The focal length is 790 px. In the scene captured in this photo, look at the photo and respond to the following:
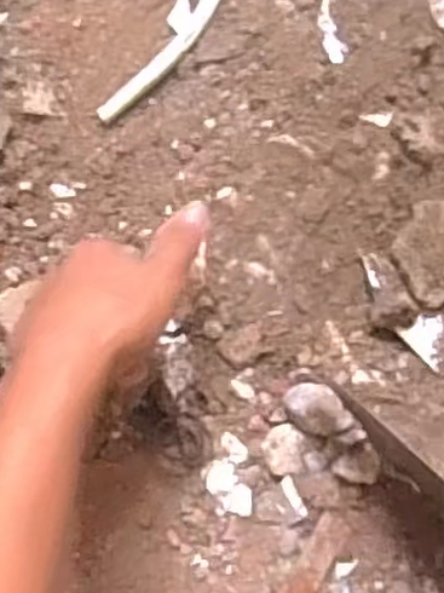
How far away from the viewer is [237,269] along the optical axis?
0.497 meters

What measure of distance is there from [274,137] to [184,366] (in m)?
0.155

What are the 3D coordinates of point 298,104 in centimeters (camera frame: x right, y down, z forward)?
(4.8, -12.2, 49.8)

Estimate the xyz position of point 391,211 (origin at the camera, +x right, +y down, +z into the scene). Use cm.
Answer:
(10.3, -5.3, 48.8)

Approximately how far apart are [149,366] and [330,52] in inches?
9.10

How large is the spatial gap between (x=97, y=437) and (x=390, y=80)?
29.4cm

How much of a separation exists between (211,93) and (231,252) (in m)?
0.105

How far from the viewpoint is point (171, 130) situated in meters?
0.508

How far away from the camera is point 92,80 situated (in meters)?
0.519

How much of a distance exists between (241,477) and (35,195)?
0.226 metres

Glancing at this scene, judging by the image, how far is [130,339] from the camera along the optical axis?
0.366m

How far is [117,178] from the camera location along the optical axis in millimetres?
512

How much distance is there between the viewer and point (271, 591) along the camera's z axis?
0.487 meters

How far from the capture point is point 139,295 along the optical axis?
0.377 metres

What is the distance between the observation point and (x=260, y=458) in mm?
497

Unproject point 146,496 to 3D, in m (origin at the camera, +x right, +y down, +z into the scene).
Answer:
(-0.047, 0.124, 0.508)

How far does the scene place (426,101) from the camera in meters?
0.497

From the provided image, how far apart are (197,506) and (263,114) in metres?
0.247
